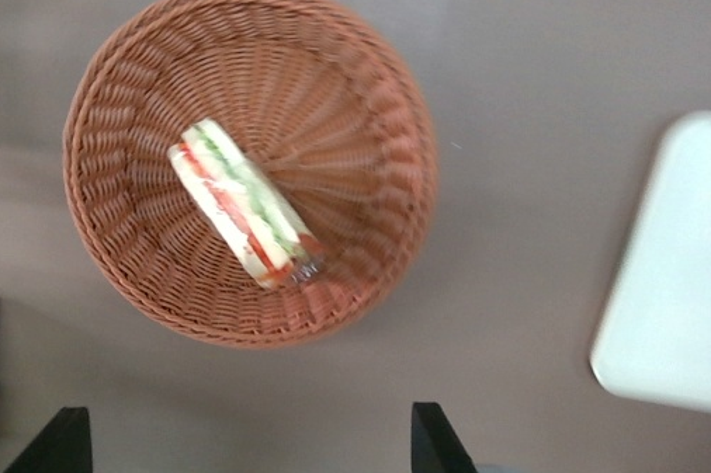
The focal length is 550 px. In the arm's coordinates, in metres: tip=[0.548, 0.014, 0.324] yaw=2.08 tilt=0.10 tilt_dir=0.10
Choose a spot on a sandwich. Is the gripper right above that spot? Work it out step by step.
Sandwich: at (242, 207)
Going straight down, the gripper lands at: (282, 198)
Gap right in the image ≈ -0.029 m
Gap up in the image ≈ -0.005 m
Image right, in the arm's axes = (cos(yaw), sin(yaw)) = (cos(2.08), sin(2.08)) = (-0.487, 0.873)
Image up, in the arm's axes = (-sin(yaw), cos(yaw)) = (-0.873, -0.487)
Move = gap right × image right + gap up × image up = -0.029 × (-0.487, 0.873) + (-0.005) × (-0.873, -0.487) = (0.018, -0.023) m
Goal = tip + move = (0.548, 0.014) + (0.018, -0.023) = (0.566, -0.009) m
Distance to move = √(0.018² + (-0.023)²) = 0.029 m
Lined up (within 0.02 m)? 0.029 ≥ 0.02, so no
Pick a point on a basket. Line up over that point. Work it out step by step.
Basket: at (137, 107)
Going straight down, the gripper lands at: (282, 198)
Gap right in the image ≈ -0.125 m
Gap up in the image ≈ 0.063 m
Image right, in the arm's axes = (cos(yaw), sin(yaw)) = (cos(2.08), sin(2.08)) = (-0.487, 0.873)
Image up, in the arm's axes = (-sin(yaw), cos(yaw)) = (-0.873, -0.487)
Move = gap right × image right + gap up × image up = -0.125 × (-0.487, 0.873) + 0.063 × (-0.873, -0.487) = (0.006, -0.140) m
Goal = tip + move = (0.548, 0.014) + (0.006, -0.140) = (0.554, -0.126) m
Distance to move = √(0.006² + (-0.140)²) = 0.140 m
Already lined up (within 0.02 m)? 0.140 ≥ 0.02, so no
